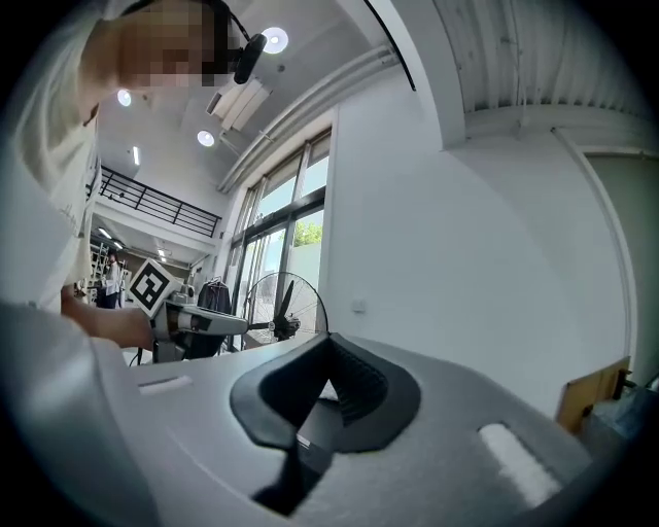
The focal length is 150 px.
Q: Please verify whether the lens is less than 30cm from the point at (452, 320). Write 1 for yes and 0 for no.
A: 0
Q: Checking: how far is the point at (333, 295) from my camera right now?
A: It's about 115.1cm away.
Q: Tell me how far into the scene the point at (293, 225) sits, measured from the camera.
A: Maybe 221.5cm.
Q: Estimate, in the real 3D scene, the distance from the point at (363, 120) to the point at (239, 322).
A: Roughly 223.7cm.
Q: The point at (241, 234) vs the point at (363, 120): is the first one farther from the camera? Write 1 for yes and 0 for no.
A: 1
